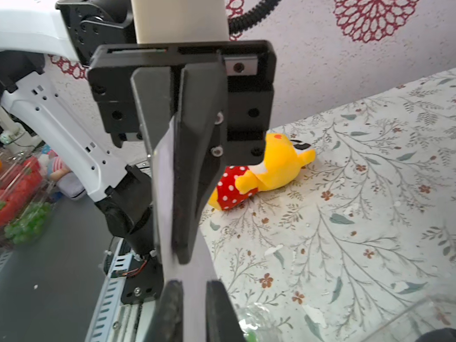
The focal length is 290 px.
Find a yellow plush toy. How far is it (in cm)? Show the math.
Pixel: (242, 182)
Edge pixels: (217, 208), (298, 142)
Apparent span = sqrt((298 - 217)^2 + (208 - 142)^2) = 104 px
True span: about 17.4 cm
Depth = focal length * true span / apparent span = 290 * 17.4 / 104 = 48.5 cm
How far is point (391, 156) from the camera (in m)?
0.477
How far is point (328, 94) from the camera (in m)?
0.714
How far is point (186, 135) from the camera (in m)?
0.116
